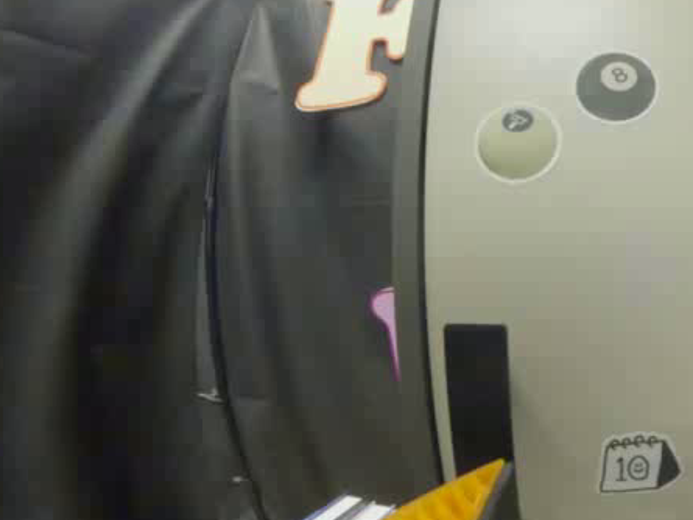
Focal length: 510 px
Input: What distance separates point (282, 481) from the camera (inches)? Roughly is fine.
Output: 34 in
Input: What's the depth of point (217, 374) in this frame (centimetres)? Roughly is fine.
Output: 91 cm
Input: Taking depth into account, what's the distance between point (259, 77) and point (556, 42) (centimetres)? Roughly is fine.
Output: 78 cm
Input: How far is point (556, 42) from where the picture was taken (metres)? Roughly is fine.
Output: 0.23 m
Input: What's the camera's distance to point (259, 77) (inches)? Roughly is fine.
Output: 36 in
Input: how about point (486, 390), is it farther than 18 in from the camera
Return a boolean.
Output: False
